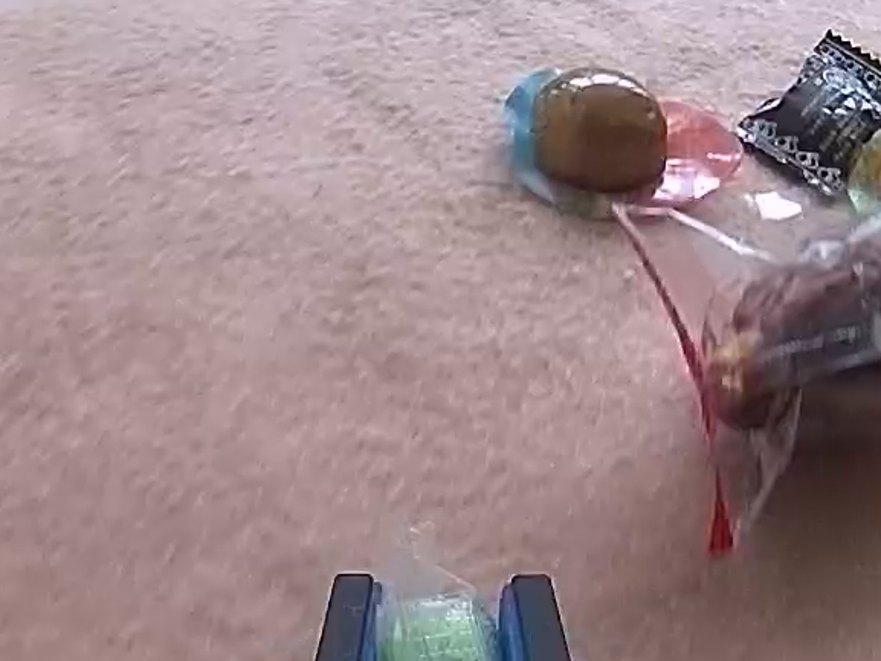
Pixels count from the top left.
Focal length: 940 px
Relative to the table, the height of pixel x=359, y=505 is 0.00 metres.
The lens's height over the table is 0.13 metres.
